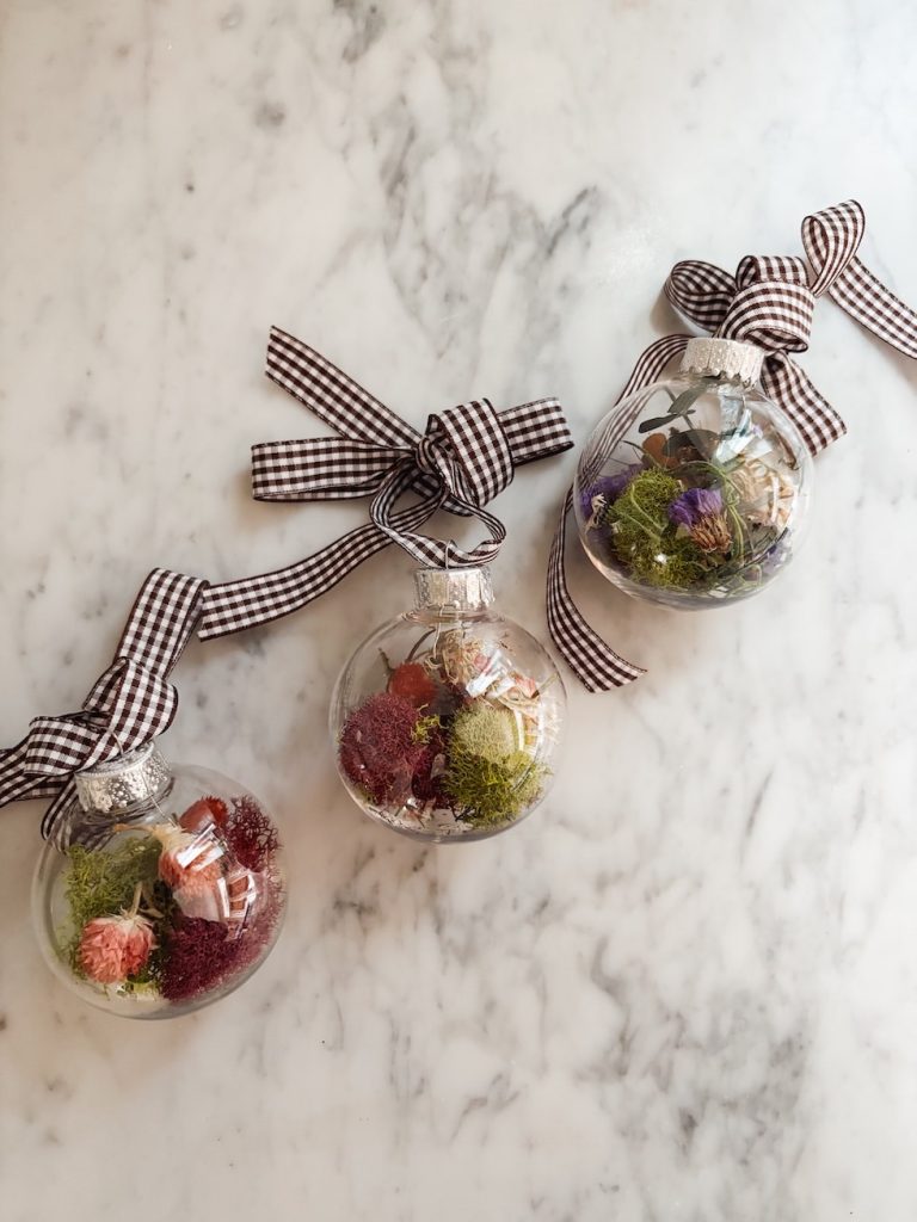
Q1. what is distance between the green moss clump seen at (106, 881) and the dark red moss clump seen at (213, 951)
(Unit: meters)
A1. About 0.037 m

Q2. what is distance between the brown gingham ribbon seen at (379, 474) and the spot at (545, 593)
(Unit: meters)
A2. About 0.069 m

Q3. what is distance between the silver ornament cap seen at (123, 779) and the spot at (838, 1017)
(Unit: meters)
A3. About 0.262 m

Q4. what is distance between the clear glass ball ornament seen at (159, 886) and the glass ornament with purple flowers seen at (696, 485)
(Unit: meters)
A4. About 0.198 m

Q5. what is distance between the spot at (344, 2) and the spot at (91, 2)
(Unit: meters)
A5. About 0.085 m

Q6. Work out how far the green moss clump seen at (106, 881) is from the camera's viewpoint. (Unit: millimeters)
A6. About 428 mm

